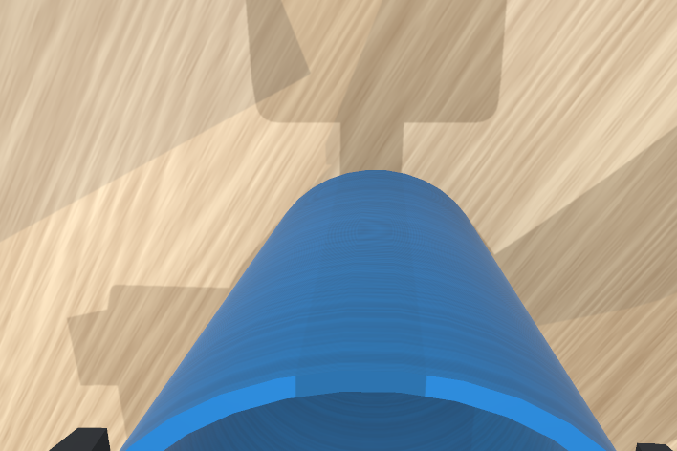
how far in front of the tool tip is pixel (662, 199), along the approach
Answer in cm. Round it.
7
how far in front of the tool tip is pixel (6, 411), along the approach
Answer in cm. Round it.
8
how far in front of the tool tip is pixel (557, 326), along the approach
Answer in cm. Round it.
7
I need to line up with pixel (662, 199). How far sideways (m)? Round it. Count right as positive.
0.07
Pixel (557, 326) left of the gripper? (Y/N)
N
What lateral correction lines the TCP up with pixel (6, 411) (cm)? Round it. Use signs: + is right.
-11
